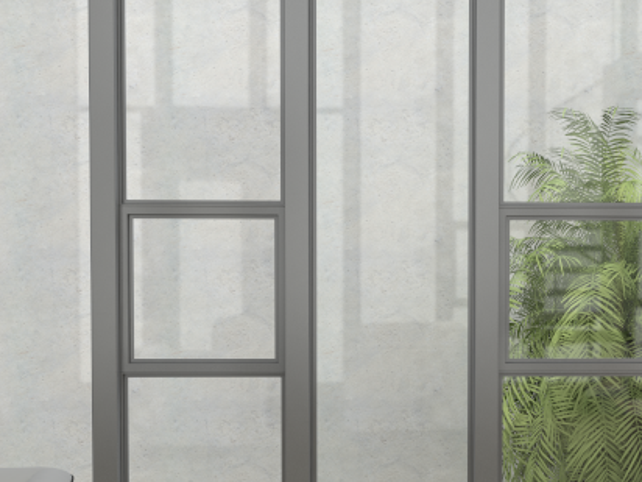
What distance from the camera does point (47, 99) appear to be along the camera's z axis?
687 cm

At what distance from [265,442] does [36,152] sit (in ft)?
5.84

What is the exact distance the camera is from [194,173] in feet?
22.4

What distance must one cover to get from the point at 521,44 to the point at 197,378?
2269 millimetres

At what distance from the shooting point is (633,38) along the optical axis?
22.0 ft

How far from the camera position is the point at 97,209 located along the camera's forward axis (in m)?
6.74

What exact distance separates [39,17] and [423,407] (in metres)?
2.63

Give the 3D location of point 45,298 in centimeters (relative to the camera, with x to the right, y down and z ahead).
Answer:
(-132, 28, 687)

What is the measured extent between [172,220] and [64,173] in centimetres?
56

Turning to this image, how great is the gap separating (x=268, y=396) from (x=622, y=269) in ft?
6.06

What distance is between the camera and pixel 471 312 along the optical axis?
674 cm

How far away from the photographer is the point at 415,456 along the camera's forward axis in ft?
22.2

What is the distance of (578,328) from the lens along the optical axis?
672cm

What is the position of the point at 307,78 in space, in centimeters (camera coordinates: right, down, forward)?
(-6, -77, 668)

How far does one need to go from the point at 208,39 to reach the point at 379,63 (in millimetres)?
831

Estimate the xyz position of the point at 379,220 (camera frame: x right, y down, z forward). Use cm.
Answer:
(29, -10, 677)

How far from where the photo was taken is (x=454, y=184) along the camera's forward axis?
6.75 m

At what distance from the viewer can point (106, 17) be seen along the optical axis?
6.74m
